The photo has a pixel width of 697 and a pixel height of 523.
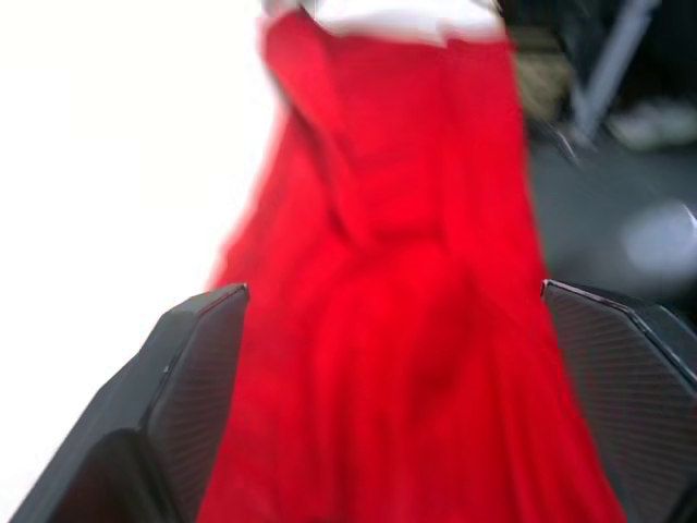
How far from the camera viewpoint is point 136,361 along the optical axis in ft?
0.219

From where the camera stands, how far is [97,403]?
6.1 cm

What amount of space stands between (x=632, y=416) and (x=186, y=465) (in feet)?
0.237

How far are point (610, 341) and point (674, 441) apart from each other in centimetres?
1.9

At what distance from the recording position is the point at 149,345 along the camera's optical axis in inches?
2.73

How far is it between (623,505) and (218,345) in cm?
8.8

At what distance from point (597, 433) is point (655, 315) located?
0.080 ft

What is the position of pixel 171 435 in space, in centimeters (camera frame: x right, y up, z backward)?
(-2.6, -2.5, -6.1)

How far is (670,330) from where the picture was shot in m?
0.069

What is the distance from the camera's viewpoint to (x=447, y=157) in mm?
289

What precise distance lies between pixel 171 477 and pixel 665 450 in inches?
2.87

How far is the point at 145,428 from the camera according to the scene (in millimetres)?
56

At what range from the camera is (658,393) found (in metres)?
0.065

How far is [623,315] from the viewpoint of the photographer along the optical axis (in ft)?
0.247

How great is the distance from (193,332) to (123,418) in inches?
0.69

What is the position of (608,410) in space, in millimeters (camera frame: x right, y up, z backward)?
(46, -27, -76)

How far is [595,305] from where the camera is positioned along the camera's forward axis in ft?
0.274

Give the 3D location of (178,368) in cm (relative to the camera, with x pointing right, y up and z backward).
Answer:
(-2.6, -1.6, -6.5)
